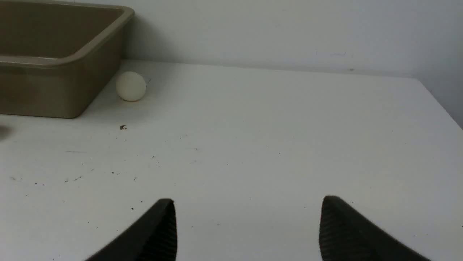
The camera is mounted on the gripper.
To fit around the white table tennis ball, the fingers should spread 4 cm.
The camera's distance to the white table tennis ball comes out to 46 cm.
